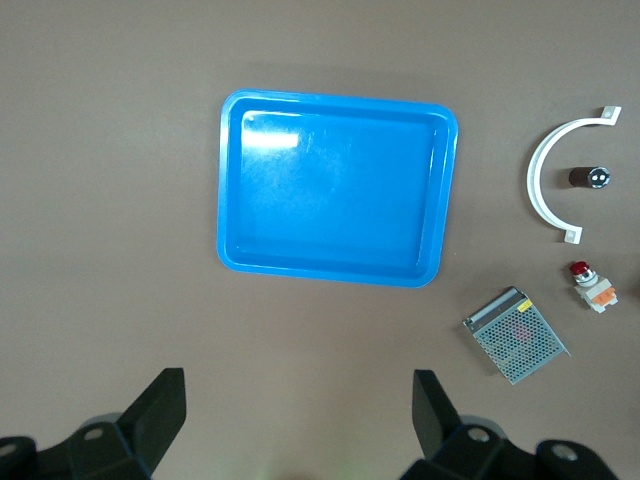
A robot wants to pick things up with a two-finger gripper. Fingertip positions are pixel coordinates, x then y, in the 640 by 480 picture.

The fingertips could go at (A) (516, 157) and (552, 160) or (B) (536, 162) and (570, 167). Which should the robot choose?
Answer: A

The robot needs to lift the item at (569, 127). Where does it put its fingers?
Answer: [[521, 167], [542, 170]]

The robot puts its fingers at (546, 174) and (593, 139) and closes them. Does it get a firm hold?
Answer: No

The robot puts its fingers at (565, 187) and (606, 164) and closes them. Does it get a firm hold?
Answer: Yes

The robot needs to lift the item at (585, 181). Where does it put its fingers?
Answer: [[582, 194], [588, 160]]

